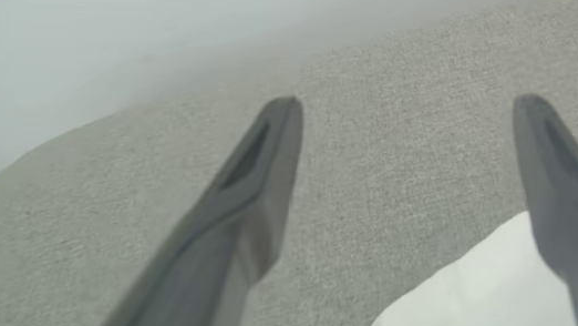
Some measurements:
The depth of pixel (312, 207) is 27.8 cm.
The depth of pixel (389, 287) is 23.4 cm.
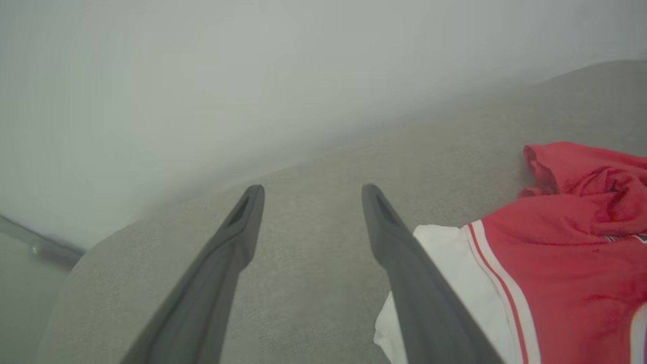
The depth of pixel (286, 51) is 43.4 cm.
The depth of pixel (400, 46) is 48.5 cm.
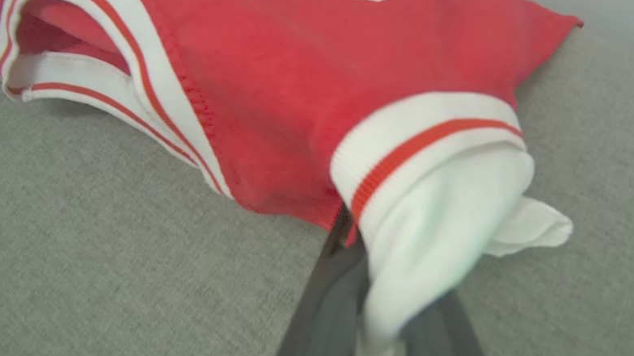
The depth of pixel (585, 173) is 18.8 cm.
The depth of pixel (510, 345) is 15.7 cm.
